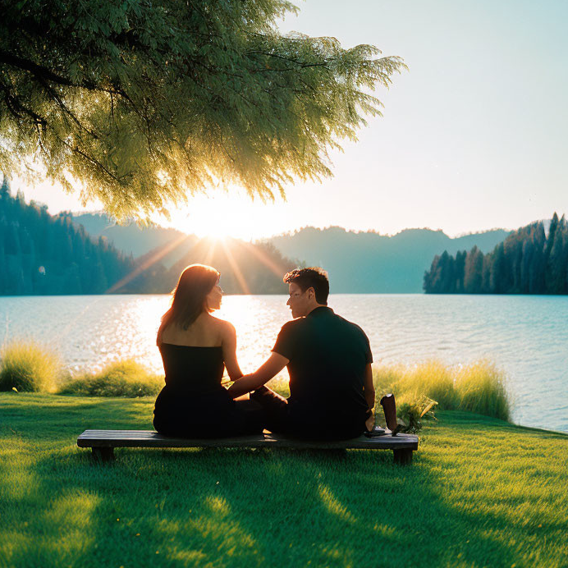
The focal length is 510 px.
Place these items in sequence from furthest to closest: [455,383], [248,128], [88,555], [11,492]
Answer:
[455,383]
[248,128]
[11,492]
[88,555]

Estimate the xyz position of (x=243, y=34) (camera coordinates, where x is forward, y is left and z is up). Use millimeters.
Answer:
(5157, 410, 2529)

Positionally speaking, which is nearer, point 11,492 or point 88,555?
point 88,555

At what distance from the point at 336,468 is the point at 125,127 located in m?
4.54

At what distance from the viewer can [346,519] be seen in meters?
3.29

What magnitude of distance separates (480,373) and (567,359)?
15.7m

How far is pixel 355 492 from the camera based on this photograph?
3808 millimetres

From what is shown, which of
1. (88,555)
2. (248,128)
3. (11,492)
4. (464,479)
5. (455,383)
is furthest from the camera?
(455,383)

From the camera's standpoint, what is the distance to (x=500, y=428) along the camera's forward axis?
852cm

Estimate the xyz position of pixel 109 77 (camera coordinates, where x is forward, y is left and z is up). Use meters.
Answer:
(5.71, 1.95, 2.31)

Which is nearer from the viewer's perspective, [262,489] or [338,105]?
[262,489]

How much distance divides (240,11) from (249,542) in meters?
4.66

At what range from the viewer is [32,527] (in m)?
2.98

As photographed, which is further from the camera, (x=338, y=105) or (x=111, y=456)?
(x=338, y=105)

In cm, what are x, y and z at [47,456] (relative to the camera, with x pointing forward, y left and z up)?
(476, 219, -160)

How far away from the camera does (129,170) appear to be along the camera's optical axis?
640 centimetres

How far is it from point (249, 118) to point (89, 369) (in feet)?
46.8

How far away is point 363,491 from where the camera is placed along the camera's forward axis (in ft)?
12.7

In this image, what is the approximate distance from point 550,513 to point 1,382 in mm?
12164

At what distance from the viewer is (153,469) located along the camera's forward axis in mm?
4149

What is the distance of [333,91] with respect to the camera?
545 cm

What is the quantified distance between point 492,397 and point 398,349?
17.2 metres

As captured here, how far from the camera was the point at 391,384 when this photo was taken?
1216cm
